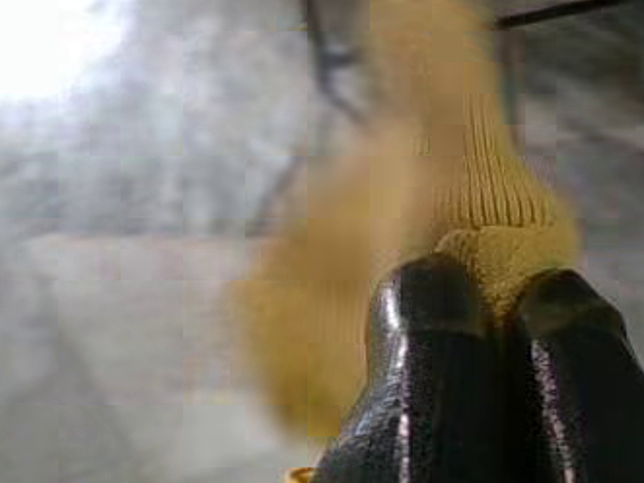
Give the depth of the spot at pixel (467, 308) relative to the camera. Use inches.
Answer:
3.0
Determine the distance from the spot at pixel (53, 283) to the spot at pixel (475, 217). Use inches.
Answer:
35.5
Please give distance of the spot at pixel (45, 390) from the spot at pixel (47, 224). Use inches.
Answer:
8.4
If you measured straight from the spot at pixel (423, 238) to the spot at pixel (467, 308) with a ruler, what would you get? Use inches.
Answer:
1.0
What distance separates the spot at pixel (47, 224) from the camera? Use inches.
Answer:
38.9
